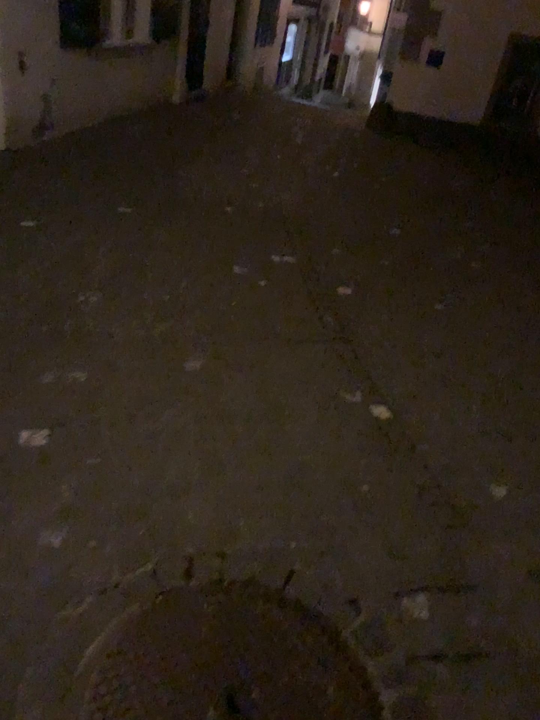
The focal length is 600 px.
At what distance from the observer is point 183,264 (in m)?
4.02

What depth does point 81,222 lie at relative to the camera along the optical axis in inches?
171

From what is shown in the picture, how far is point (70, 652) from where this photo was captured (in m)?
1.44

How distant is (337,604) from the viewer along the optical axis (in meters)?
1.72

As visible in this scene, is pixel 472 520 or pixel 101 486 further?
pixel 472 520

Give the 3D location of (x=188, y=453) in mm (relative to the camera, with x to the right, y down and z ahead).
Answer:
(-306, 382, 2262)

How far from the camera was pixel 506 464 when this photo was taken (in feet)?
8.25

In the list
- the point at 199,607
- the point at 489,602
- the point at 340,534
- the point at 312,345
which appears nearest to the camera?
the point at 199,607

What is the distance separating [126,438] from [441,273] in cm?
311

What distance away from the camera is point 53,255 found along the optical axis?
3.76 metres

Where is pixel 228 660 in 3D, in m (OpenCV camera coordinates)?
(-0.10, 0.77, 1.49)

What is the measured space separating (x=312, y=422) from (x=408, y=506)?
0.58 metres

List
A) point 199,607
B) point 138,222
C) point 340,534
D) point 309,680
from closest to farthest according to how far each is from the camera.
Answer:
point 309,680
point 199,607
point 340,534
point 138,222

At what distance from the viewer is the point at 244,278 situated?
3994mm

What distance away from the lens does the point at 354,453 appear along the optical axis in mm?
2432

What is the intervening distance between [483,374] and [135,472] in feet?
6.49

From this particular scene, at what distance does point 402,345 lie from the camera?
342 cm

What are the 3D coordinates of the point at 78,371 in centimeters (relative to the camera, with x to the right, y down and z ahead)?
(-86, 9, 269)

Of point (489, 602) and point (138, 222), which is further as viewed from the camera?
point (138, 222)

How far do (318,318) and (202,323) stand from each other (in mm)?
743

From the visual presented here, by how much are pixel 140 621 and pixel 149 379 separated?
130 centimetres

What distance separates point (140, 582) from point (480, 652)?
3.16ft

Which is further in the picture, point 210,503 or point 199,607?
point 210,503
